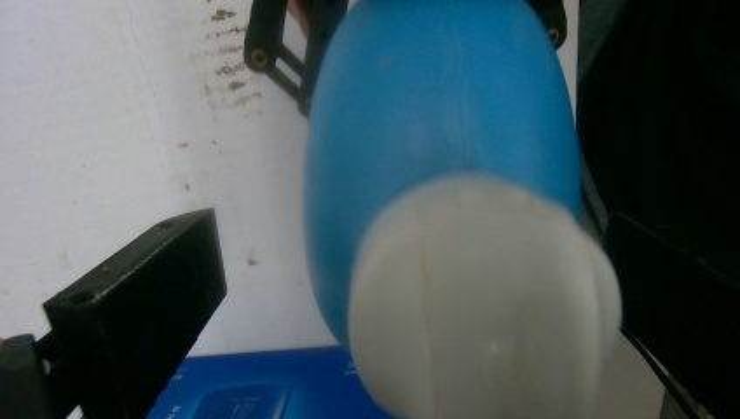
depth from camera for pixel (191, 226) 0.084 metres
Which one is more distant from the lens: pixel (147, 346) or pixel (93, 227)? Pixel (93, 227)
Pixel (273, 20) or pixel (681, 144), which one's closer? Pixel (273, 20)
the camera and pixel (70, 119) less than 0.6 metres apart? Yes
Can you estimate how far pixel (273, 20) is from pixel (236, 287)? 0.246 metres
